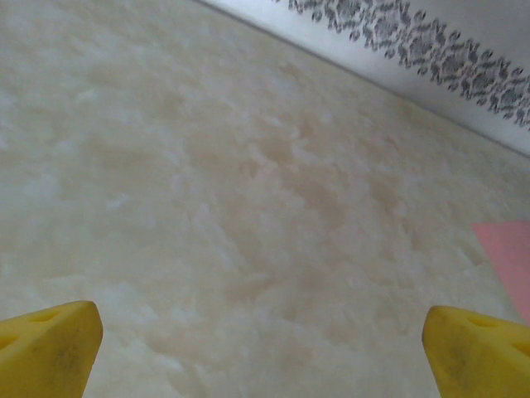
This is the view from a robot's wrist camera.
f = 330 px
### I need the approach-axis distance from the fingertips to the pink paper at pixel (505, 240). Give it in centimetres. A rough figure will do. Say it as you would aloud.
Twenty-eight centimetres

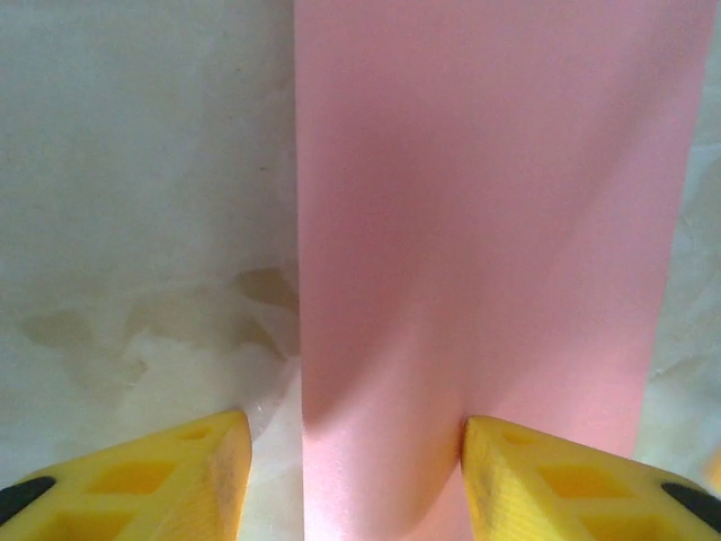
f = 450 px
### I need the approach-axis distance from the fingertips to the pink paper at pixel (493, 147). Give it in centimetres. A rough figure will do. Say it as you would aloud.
Two centimetres

